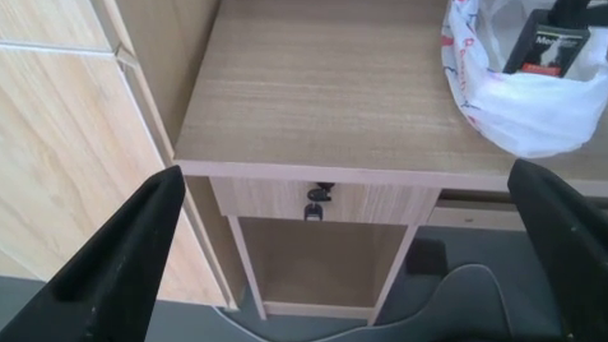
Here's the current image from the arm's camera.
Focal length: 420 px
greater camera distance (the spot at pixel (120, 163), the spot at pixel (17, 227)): The spot at pixel (17, 227).
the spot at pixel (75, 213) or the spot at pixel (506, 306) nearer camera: The spot at pixel (75, 213).
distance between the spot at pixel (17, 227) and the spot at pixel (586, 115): 35.1 inches.
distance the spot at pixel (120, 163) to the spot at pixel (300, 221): 23.3 inches.
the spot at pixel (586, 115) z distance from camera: 17.2 inches.
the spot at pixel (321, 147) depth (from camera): 19.0 inches.
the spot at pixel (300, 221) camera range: 42.7 inches.
